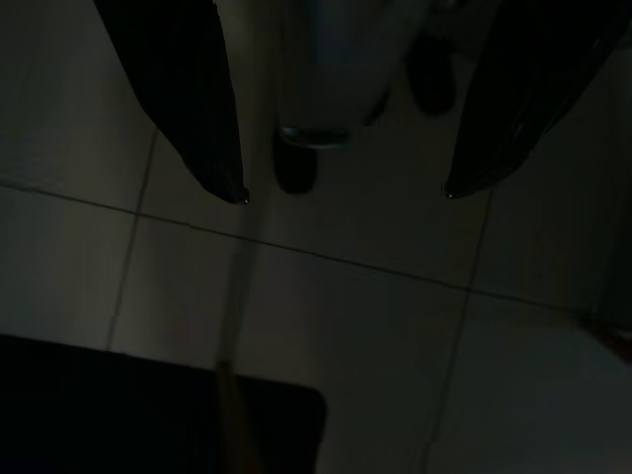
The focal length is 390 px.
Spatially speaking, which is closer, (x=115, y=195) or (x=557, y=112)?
(x=557, y=112)

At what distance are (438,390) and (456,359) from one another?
7.1 centimetres

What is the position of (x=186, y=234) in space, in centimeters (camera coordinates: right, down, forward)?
(-22.8, -1.7, 68.4)

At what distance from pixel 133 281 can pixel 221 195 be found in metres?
0.66

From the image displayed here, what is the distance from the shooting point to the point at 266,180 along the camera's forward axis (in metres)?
0.69

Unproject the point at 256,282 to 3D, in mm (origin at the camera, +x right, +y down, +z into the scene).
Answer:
(-108, 70, 704)

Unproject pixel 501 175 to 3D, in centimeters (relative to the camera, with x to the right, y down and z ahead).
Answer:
(4.3, -1.6, 8.9)

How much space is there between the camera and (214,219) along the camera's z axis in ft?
2.25

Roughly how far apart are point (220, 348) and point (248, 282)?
130 millimetres

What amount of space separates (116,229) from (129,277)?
0.09 meters

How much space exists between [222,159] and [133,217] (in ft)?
2.14

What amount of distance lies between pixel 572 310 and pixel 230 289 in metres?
0.69

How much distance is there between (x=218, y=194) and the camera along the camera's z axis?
9.8cm

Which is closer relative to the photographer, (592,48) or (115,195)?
(592,48)

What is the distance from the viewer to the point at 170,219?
677 millimetres

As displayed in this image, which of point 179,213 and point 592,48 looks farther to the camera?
point 179,213

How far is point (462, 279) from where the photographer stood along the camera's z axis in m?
0.75

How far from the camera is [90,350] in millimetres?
673

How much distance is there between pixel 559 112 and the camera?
2.97 inches

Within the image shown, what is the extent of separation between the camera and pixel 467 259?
74.5 cm

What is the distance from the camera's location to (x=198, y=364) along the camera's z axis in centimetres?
70.7
